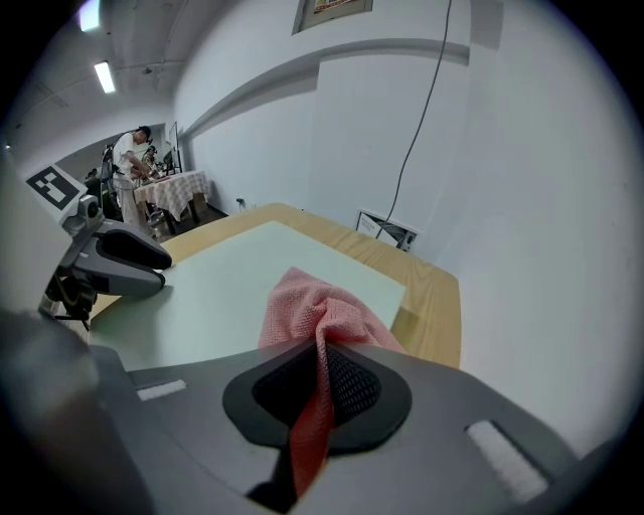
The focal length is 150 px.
**Question:** Estimate the real-world distance between the spot at <328, 358> and the spot at <432, 239>. Give it in millimeters.
**Answer:** approximately 657 millimeters

**Question:** What's the difference between how far the spot at <221, 185> is and how far the pink cloth at <313, 303> is from the camera? Give it in millimeters.
**Answer:** approximately 1601 millimeters

**Question:** Distance from the spot at <272, 229> to the pink cloth at <313, 303>? Give it in millimeters.
**Answer:** approximately 167 millimeters

**Question:** Distance from camera to the spot at <371, 337>: does it exceed 60 millimeters?
**Answer:** yes

**Question:** Who's closer to the camera, the spot at <272, 229> or the spot at <248, 161>?
**Answer:** the spot at <272, 229>

**Question:** Measure the spot at <221, 185> to the spot at <371, 337>, straight line. Give it in millimeters.
**Answer:** approximately 2399 millimeters

